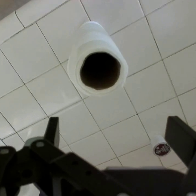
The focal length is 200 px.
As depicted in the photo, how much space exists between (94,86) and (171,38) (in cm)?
33.1

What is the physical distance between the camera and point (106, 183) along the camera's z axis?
76mm

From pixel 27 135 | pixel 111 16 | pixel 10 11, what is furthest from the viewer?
pixel 10 11

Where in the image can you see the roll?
(94, 38)

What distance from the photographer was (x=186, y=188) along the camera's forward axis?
3.02 inches

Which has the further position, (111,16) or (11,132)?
(11,132)

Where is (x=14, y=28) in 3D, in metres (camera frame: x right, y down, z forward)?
(-0.196, -0.163, 0.451)

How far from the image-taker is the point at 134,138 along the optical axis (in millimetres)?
606

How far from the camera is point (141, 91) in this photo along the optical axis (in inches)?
21.40

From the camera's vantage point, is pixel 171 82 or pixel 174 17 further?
pixel 171 82

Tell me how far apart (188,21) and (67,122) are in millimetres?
389

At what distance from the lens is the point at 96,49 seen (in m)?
0.211

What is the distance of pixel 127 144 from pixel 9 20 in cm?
46.5

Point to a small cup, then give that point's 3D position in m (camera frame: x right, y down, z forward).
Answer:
[162,148], at (0.176, 0.141, 0.576)

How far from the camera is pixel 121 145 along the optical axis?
0.613 meters

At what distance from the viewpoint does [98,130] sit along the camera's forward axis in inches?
22.97

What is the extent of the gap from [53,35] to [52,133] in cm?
38.7

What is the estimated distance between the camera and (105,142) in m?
0.603

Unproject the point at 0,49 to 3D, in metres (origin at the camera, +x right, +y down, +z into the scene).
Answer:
(-0.239, -0.120, 0.469)
